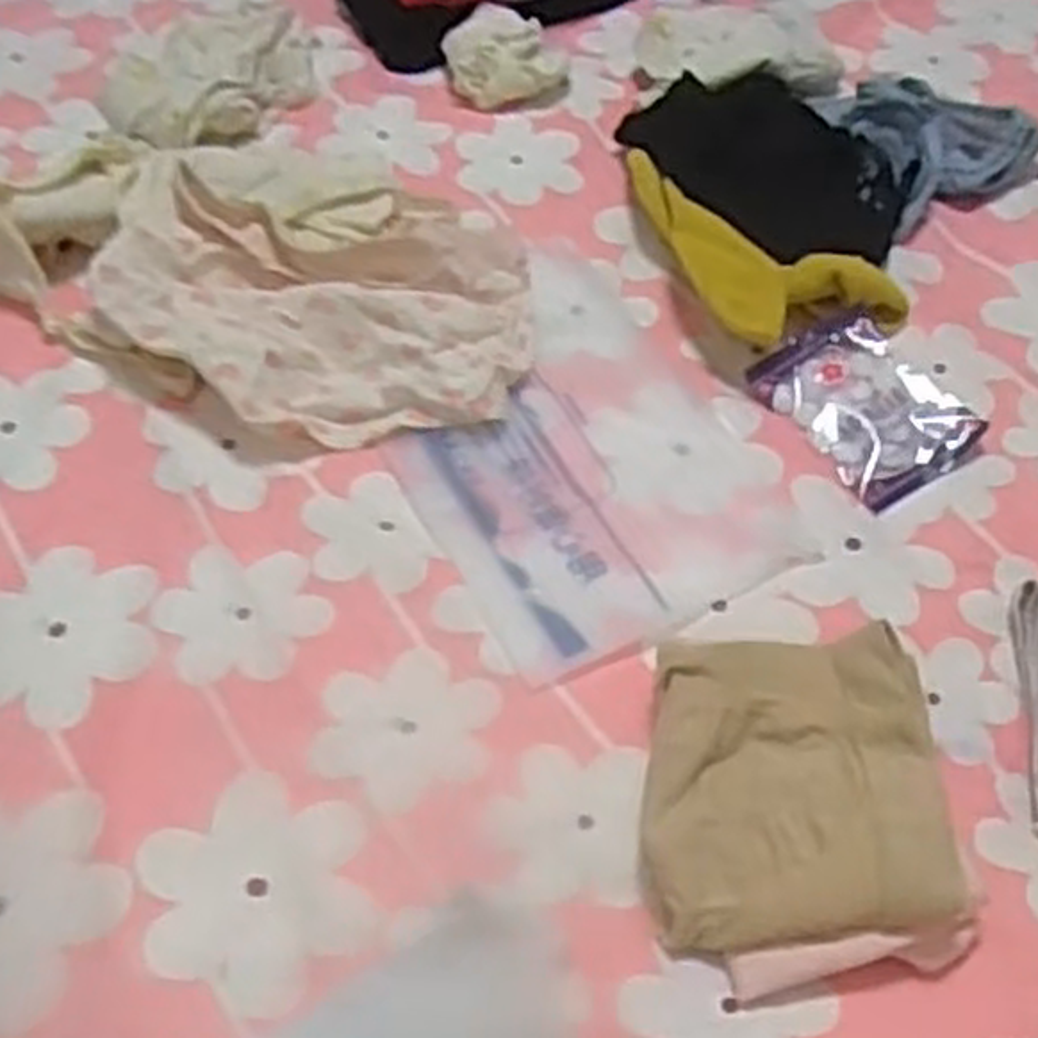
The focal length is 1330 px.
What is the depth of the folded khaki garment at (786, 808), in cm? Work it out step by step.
Edges: (639, 838), (958, 840)
Real size ≈ 13.1 cm
Size in pixels = √((958 - 639)² + (840 - 838)²) = 319 px
Distance from the camera = focal length × real size / size in pixels = 1330 × 13.1 / 319 = 54.6 cm
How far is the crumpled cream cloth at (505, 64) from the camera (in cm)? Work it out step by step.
Edges: (444, 57), (568, 57)
Real size ≈ 7.8 cm
Size in pixels = 568 - 444 = 124 px
Distance from the camera = focal length × real size / size in pixels = 1330 × 7.8 / 124 = 83.7 cm
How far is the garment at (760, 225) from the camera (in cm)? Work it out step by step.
Edges: (632, 199), (901, 199)
Real size ≈ 15.4 cm
Size in pixels = 901 - 632 = 269 px
Distance from the camera = focal length × real size / size in pixels = 1330 × 15.4 / 269 = 76.1 cm
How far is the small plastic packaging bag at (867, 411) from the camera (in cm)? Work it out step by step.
Edges: (794, 335), (940, 478)
Real size ≈ 10.7 cm
Size in pixels = √((940 - 794)² + (478 - 335)²) = 204 px
Distance from the camera = focal length × real size / size in pixels = 1330 × 10.7 / 204 = 69.8 cm
